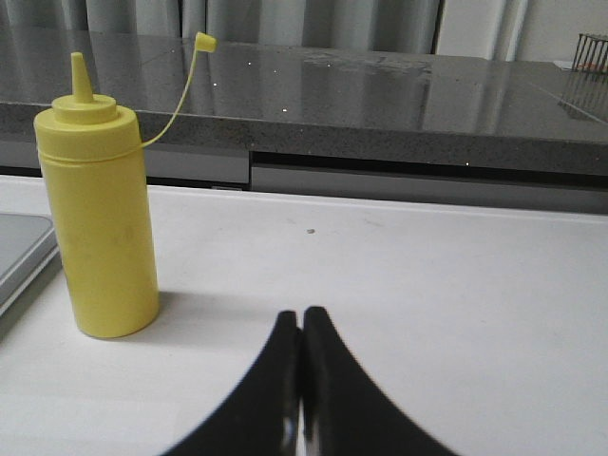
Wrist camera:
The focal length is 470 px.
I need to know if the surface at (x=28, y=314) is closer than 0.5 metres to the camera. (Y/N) Y.
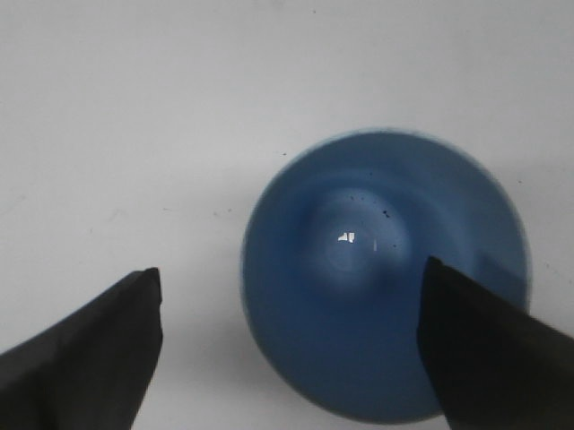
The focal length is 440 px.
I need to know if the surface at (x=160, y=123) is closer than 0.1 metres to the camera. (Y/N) N.
